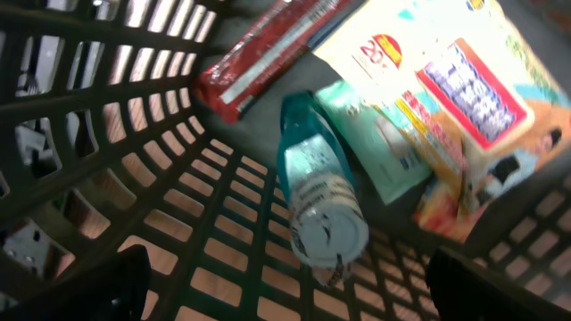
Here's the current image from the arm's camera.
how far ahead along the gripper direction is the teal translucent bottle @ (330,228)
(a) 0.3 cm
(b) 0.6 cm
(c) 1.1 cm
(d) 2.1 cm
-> d
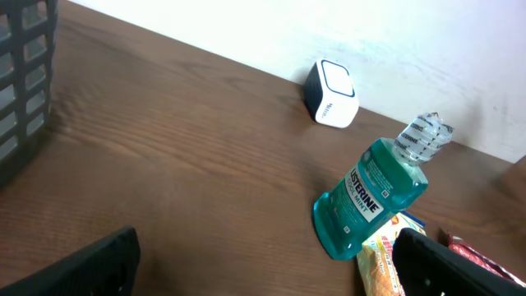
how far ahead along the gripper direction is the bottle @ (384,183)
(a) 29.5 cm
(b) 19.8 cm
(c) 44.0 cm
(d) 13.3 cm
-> d
